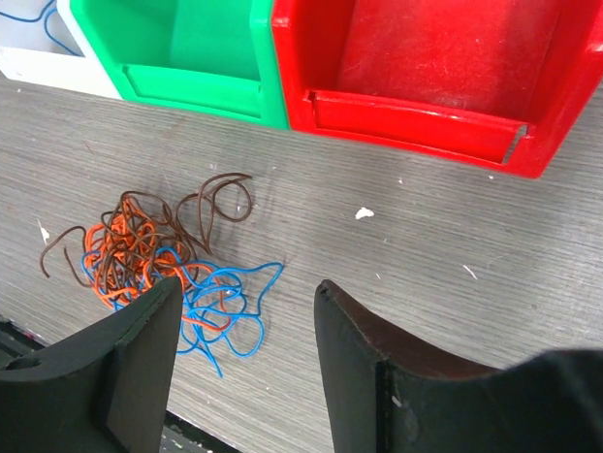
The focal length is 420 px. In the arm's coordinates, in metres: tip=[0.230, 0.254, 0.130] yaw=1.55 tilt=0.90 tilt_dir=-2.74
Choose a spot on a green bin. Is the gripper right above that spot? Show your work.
Green bin: at (185, 52)
Where the gripper would land: (337, 253)
Offset right in the picture ≈ -0.104 m
Offset up in the picture ≈ 0.132 m
Picture right, in the arm's axes = (cos(yaw), sin(yaw)) = (cos(1.55), sin(1.55)) = (0.021, 1.000)
Picture up, in the arm's axes = (-sin(yaw), cos(yaw)) = (-1.000, 0.021)
Move = offset right × picture right + offset up × picture up = -0.104 × (0.021, 1.000) + 0.132 × (-1.000, 0.021) = (-0.134, -0.101) m
New position = tip + move = (0.230, 0.254) + (-0.134, -0.101) = (0.096, 0.153) m
Length of the move = √((-0.134)² + (-0.101)²) = 0.168 m
Lined up (within 0.02 m)? 0.168 ≥ 0.02, so no
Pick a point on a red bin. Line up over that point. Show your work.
Red bin: at (457, 80)
Where the gripper would land: (337, 253)
Offset right in the picture ≈ 0.063 m
Offset up in the picture ≈ 0.093 m
Picture right, in the arm's axes = (cos(yaw), sin(yaw)) = (cos(1.55), sin(1.55)) = (0.021, 1.000)
Picture up, in the arm's axes = (-sin(yaw), cos(yaw)) = (-1.000, 0.021)
Move = offset right × picture right + offset up × picture up = 0.063 × (0.021, 1.000) + 0.093 × (-1.000, 0.021) = (-0.092, 0.065) m
New position = tip + move = (0.230, 0.254) + (-0.092, 0.065) = (0.138, 0.319) m
Length of the move = √((-0.092)² + 0.065²) = 0.113 m
Lined up before the move (within 0.02 m)? 0.113 ≥ 0.02, so no
